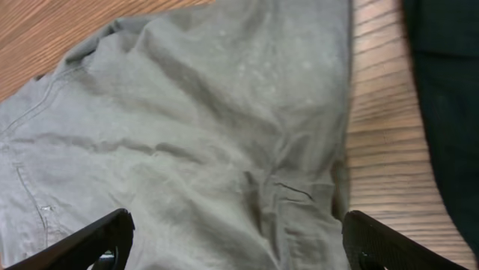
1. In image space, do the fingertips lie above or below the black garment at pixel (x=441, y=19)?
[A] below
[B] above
A
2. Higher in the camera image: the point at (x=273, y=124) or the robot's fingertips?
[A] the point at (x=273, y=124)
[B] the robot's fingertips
A
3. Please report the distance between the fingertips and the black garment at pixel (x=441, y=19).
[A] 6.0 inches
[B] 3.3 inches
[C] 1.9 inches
A
